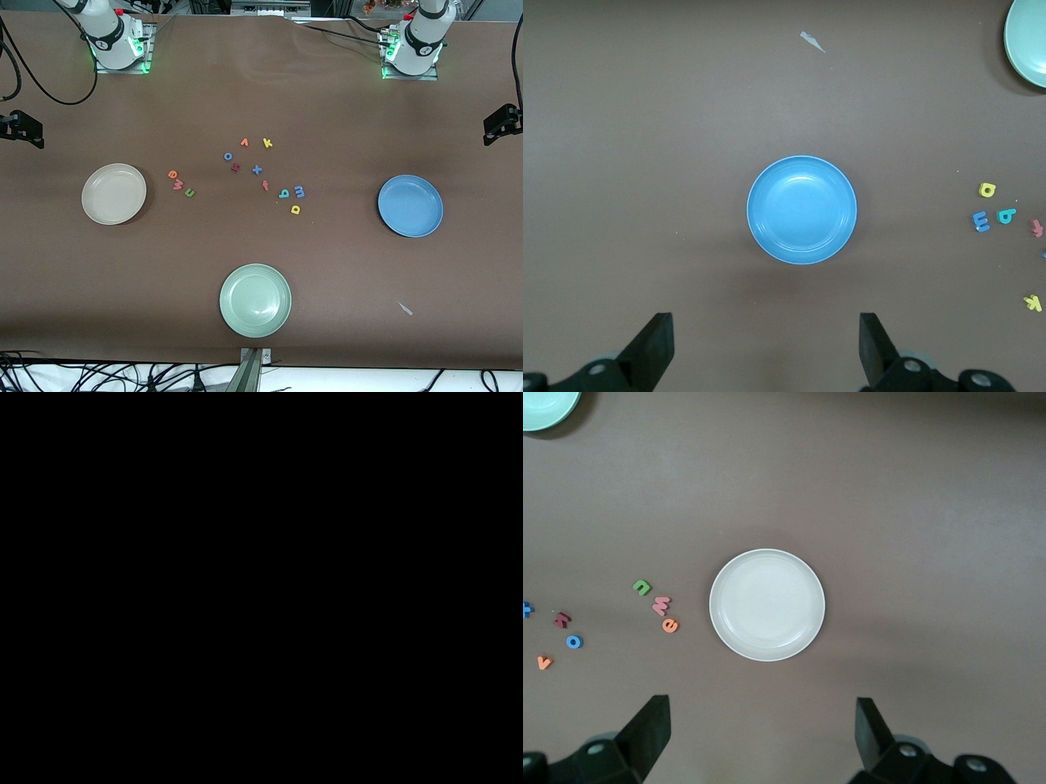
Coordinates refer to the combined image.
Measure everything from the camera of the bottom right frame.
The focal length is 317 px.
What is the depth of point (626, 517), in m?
0.545
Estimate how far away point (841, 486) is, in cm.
53.4
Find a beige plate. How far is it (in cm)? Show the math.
Position in the image: (765, 604)
Opposite edges: (708, 605), (824, 605)
Size in the image = 824 − 708 = 116 px
Real size ≈ 20.0 cm
Depth = focal length × real size / size in the image = 317 × 20.0 / 116 = 54.7 cm
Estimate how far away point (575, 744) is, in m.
0.620
